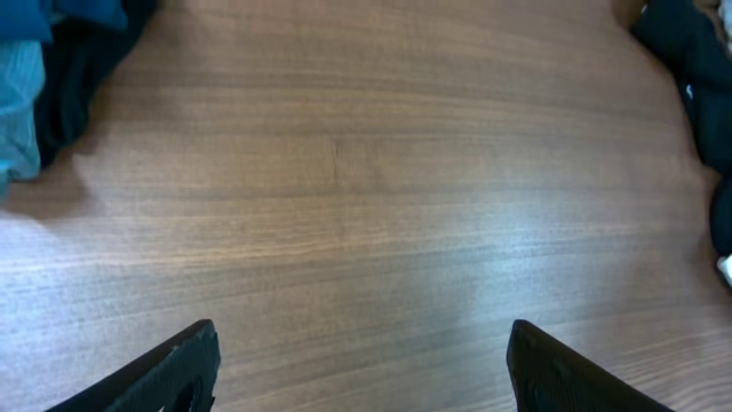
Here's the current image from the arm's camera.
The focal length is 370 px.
With the blue garment at [21, 55] held still, would the gripper need to move right to line up with it?
A) Yes
B) No
B
Identify the direction, left or right, in which the black garment at [87, 49] must move to be horizontally centred in the picture.
A) right
B) left
A
would the gripper's fingertips end up short of the black garment at [87, 49] after going 14in forward?
A) Yes
B) No
B
